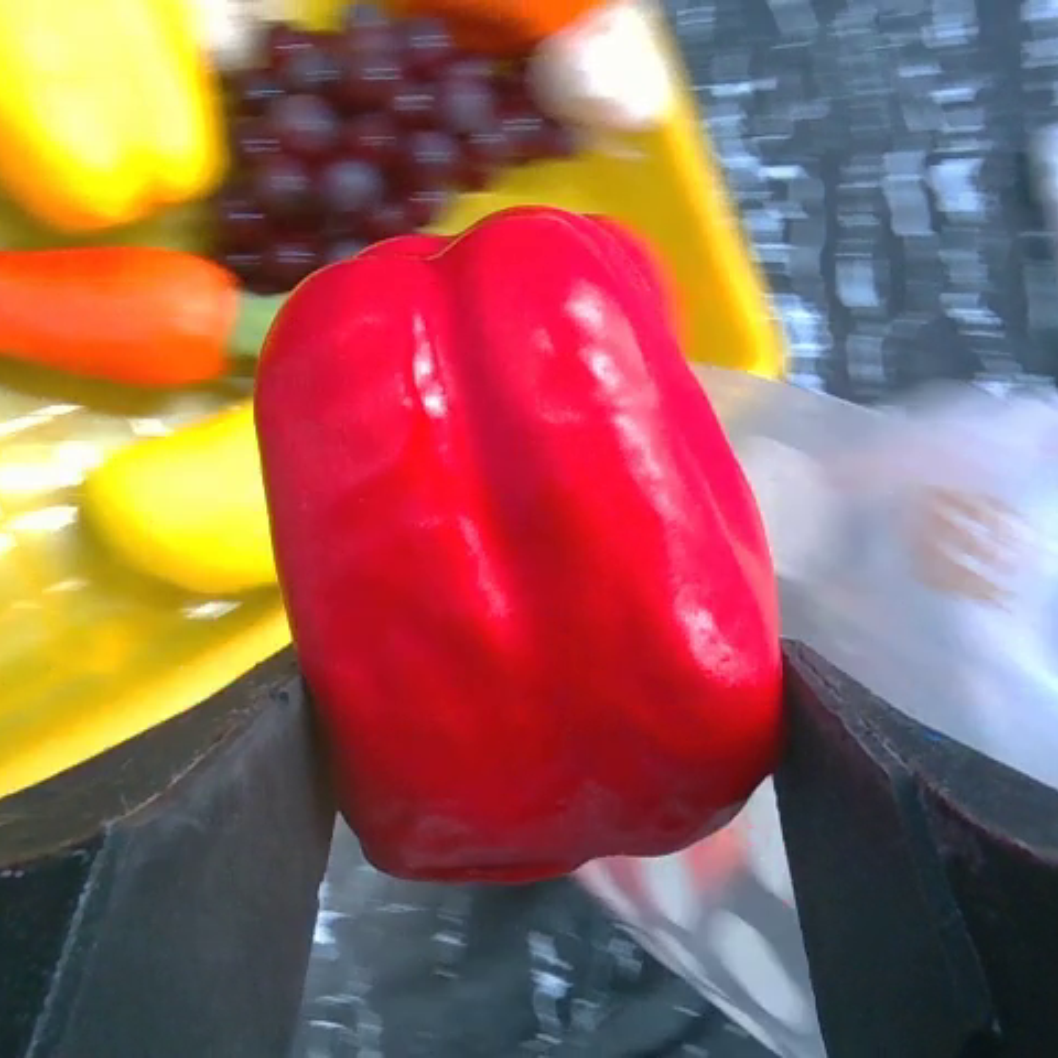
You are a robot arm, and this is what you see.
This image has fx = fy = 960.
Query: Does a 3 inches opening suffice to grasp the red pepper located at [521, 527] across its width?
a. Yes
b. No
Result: a
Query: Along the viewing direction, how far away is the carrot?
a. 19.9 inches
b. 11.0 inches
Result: b
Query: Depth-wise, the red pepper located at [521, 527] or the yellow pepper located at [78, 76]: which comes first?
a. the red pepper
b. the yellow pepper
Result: a
